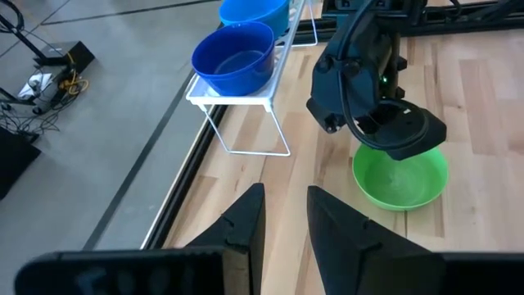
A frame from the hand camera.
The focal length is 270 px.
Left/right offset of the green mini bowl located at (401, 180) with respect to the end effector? 0.193m to the right
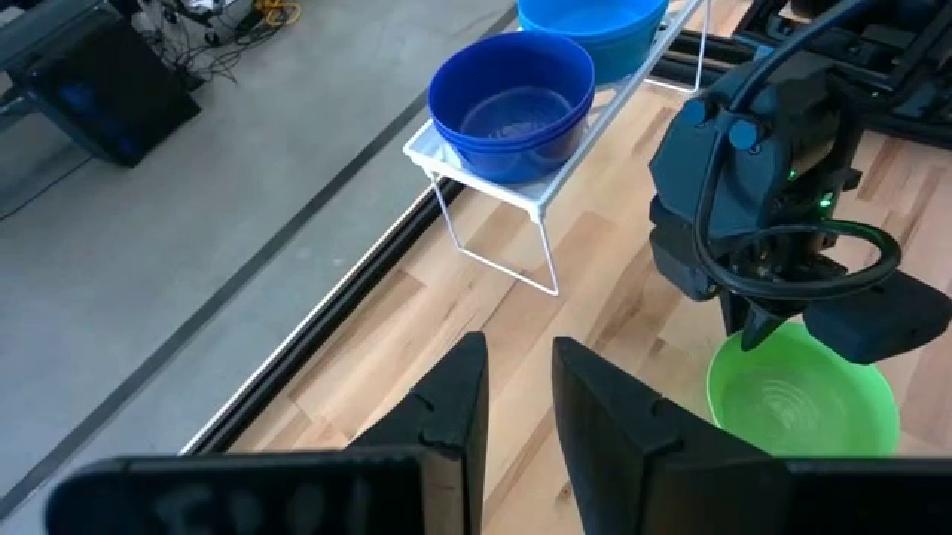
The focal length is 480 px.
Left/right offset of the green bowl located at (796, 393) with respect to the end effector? 0.239m to the right
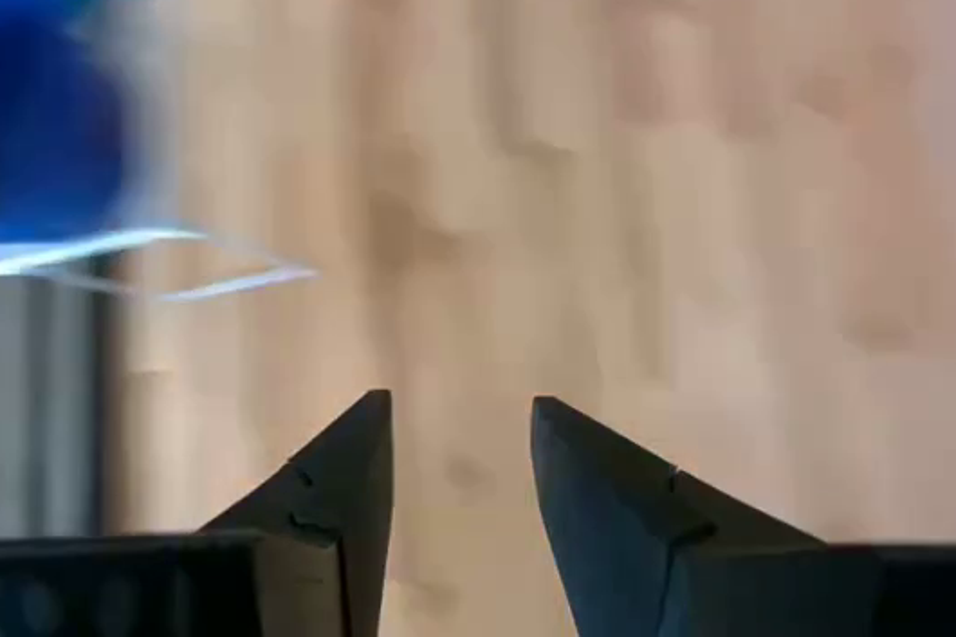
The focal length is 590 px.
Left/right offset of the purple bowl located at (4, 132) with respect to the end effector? 0.227m to the left
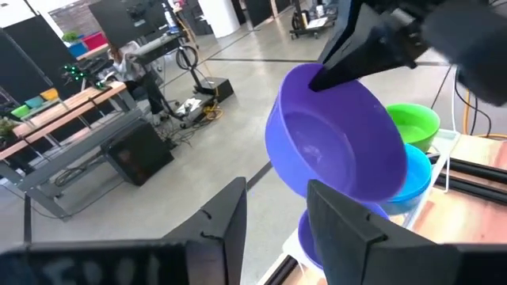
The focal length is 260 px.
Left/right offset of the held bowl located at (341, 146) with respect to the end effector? 0.069m to the right
